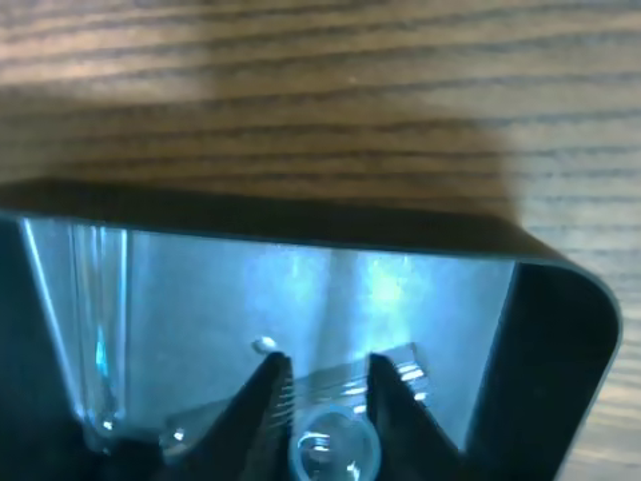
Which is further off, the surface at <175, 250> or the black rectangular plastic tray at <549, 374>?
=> The surface at <175, 250> is deeper.
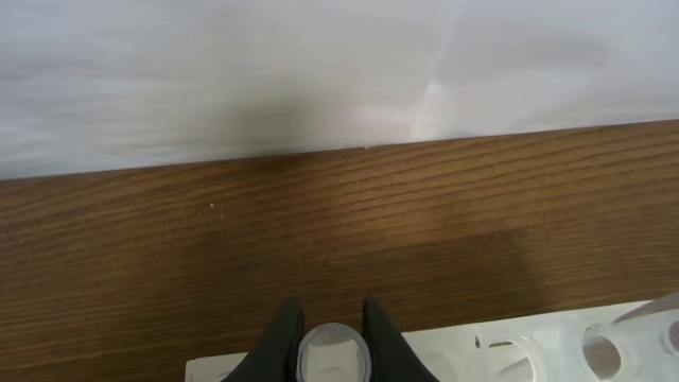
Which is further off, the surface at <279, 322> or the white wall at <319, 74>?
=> The white wall at <319, 74> is deeper.
